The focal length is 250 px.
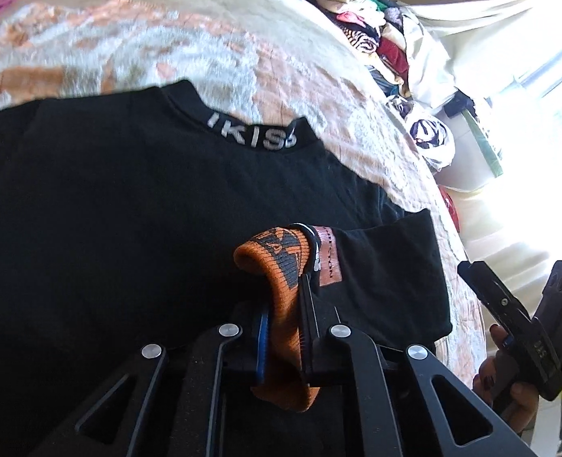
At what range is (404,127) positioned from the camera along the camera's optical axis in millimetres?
539

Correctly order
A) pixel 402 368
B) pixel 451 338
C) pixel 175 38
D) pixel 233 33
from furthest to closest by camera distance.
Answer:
pixel 233 33 > pixel 451 338 > pixel 175 38 > pixel 402 368

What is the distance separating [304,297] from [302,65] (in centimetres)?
46.9

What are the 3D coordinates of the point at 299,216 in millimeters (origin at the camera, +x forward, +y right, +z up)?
(207, 16, 10)

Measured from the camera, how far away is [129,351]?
9.9 centimetres

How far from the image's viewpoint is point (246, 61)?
11.81 inches

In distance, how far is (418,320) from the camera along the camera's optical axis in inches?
8.88

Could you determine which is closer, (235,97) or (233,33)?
(235,97)

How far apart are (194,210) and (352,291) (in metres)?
0.138

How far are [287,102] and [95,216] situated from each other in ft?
0.880

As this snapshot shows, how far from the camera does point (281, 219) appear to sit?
0.195m

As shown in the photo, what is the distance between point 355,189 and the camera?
0.887 ft

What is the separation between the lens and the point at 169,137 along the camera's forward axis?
16.1 cm

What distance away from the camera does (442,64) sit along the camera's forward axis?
4.011ft

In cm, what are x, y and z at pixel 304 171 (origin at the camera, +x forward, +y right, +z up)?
(23.4, 2.3, 5.4)

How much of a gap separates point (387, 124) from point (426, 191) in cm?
18.0

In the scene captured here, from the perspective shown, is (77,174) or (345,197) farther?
(345,197)

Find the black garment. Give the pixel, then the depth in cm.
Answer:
(121, 227), 12.3 cm
